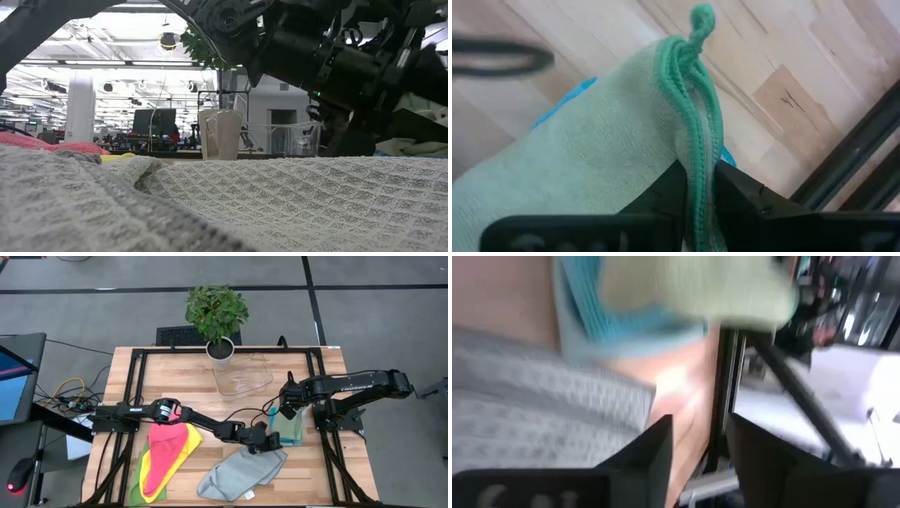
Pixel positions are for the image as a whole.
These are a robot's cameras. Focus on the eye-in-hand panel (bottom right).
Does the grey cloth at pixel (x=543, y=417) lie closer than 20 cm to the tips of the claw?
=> yep
